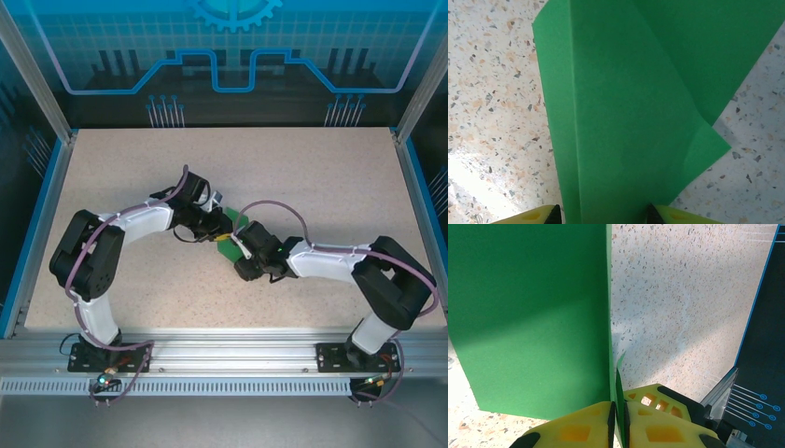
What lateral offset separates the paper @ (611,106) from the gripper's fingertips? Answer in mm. right: 3 mm
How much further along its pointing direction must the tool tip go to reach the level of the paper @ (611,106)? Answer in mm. about 14 mm
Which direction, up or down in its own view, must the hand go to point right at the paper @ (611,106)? up
